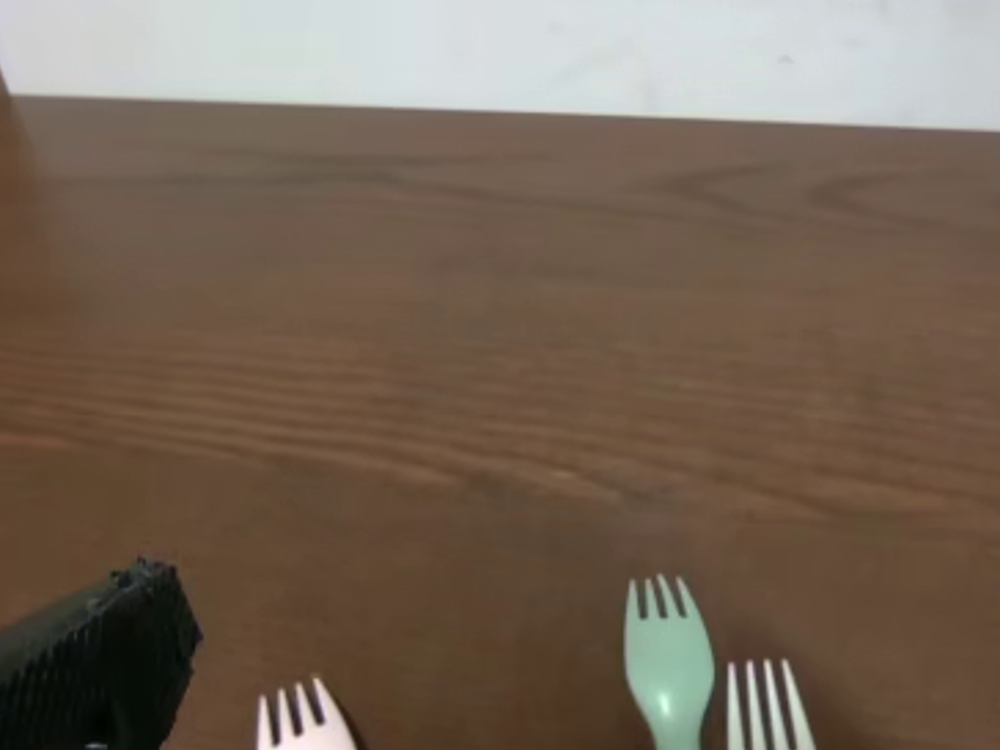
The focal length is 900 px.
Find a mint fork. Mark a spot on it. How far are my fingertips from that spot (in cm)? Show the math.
Where the fingertips would meet: at (589, 612), depth ~ 9.5 cm
Mint fork: at (666, 633), depth ~ 27.0 cm
Forward = object depth - fingertip depth = 27.0 - 9.5 = 17.5 cm
Right of the fingertips ~ 2.1 cm
Down from the fingertips ~ 6.9 cm
Total distance = sqrt(forward**2 + right**2 + down**2) = sqrt(17.5**2 + 2.1**2 + 6.9**2) = 18.9 cm
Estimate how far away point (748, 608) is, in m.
0.289
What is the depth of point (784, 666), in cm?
26.4
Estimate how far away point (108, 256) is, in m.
0.477
